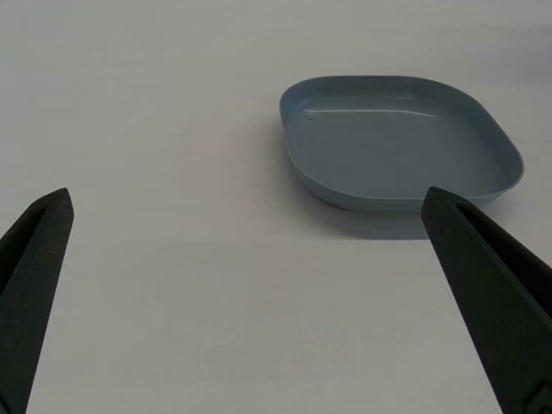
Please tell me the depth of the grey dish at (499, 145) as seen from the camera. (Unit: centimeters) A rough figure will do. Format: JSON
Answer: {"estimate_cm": 34}
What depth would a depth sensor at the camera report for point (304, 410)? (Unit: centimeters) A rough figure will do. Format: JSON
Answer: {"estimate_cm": 19}
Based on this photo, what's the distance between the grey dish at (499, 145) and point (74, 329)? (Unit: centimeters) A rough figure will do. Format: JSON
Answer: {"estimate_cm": 29}
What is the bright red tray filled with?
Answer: The tray isn't bright red but greyish blue, and it looks empty.
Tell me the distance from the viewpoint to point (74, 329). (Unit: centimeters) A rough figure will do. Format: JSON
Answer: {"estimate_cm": 22}
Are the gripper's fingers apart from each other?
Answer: Yes, there is a wide gap between them.
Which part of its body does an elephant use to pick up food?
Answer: An elephant picks up food with its trunk.
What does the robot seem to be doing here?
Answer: Possibly approaching a dish on a table.
